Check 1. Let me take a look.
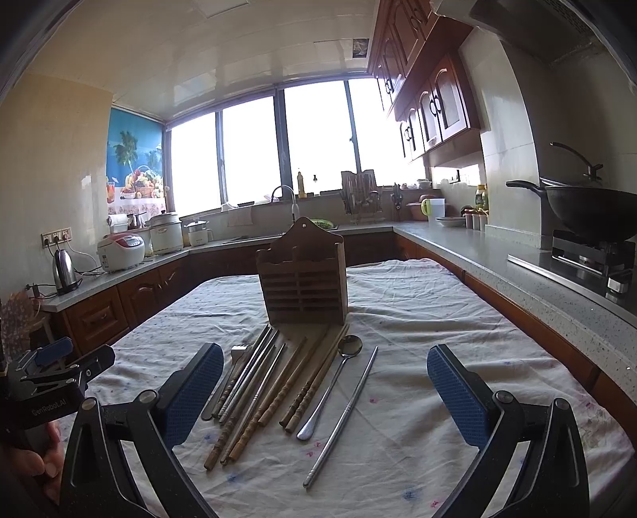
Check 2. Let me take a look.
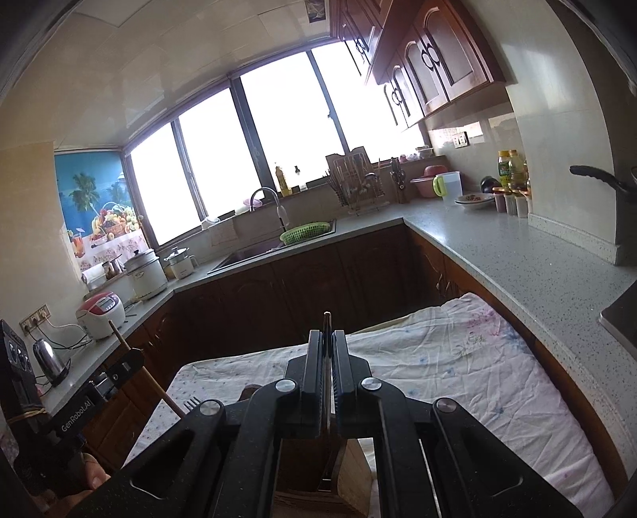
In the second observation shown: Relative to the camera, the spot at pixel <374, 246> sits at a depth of 1.106m.
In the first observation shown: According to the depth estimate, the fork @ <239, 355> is 0.320m from the camera.
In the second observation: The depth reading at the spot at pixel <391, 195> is 1.398m.
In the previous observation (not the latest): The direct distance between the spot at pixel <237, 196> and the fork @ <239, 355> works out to 2.021m.
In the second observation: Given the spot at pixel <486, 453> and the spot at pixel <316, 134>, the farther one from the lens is the spot at pixel <316, 134>.
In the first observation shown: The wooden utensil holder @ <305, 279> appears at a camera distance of 0.383m.
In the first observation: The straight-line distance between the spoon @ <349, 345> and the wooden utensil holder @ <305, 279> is 0.128m.
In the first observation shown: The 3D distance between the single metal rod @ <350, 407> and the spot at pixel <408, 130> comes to 1.801m.
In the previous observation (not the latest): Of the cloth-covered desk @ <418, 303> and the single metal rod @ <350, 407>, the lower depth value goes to the single metal rod.
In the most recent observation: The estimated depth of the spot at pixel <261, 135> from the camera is 1.521m.
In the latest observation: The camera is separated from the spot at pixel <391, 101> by 1.209m.
